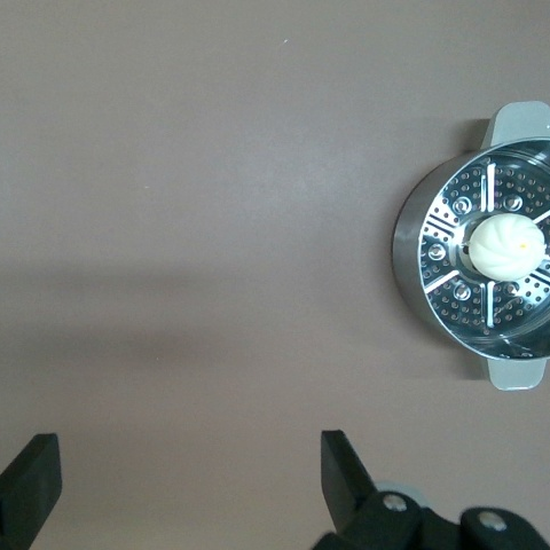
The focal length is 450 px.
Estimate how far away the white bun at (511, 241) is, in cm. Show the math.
Actual span ~ 7.8 cm
Edges: (480, 273), (532, 221)
Span in the image = sqrt((532 - 480)**2 + (273 - 221)**2) = 74 px
Distance = focal length * actual span / span in the image = 450 * 7.8 / 74 = 47.4 cm
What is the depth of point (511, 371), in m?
0.488
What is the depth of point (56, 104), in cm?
52.4
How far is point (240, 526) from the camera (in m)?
0.586
